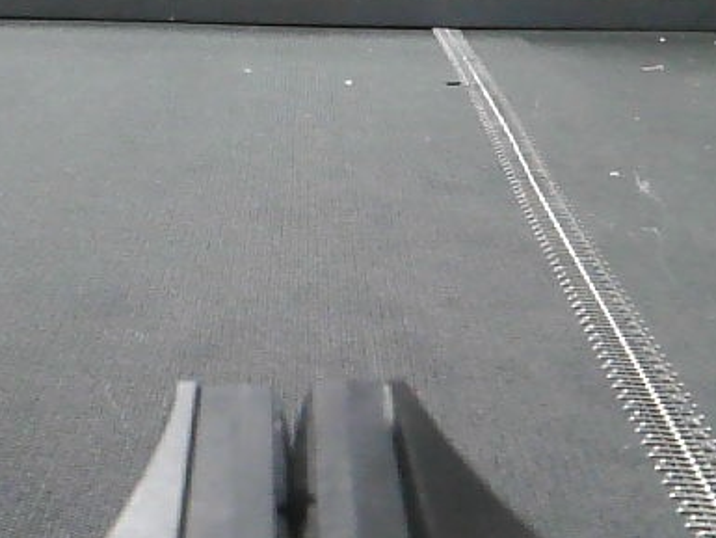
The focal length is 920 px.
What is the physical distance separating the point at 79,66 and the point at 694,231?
521 millimetres

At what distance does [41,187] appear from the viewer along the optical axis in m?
0.542

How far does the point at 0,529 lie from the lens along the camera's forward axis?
0.297 m

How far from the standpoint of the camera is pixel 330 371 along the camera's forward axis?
1.269ft

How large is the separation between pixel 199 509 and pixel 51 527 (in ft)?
0.764

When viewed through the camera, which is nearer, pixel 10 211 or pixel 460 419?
pixel 460 419

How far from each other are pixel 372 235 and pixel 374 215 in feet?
0.090

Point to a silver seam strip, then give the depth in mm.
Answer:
[601, 291], 459 mm

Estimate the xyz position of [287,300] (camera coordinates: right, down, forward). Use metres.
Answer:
(-0.033, 0.015, 0.435)

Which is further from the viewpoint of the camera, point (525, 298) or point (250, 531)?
point (525, 298)

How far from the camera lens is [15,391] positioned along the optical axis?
361mm

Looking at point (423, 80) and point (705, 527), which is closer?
point (705, 527)

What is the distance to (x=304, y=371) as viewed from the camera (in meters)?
0.386

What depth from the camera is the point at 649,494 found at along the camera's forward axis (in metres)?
0.333

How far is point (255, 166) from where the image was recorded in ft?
1.919

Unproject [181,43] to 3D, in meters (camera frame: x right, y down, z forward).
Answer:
(-0.167, -0.215, 0.854)

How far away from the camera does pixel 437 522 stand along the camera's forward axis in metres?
0.088
